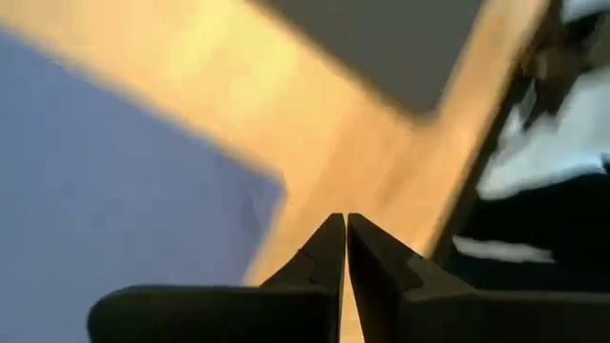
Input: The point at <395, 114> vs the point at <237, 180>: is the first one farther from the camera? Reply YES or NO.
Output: YES
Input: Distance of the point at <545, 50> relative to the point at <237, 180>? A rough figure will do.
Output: Around 10 in.
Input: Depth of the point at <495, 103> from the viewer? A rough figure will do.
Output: Somewhere near 10 in.
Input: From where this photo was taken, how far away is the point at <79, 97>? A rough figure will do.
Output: 6 in.
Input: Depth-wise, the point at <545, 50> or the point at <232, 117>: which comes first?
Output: It's the point at <232, 117>.
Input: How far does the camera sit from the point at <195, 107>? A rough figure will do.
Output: Approximately 7 in.
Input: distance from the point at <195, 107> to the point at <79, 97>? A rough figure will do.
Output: Best guess: 2 in.
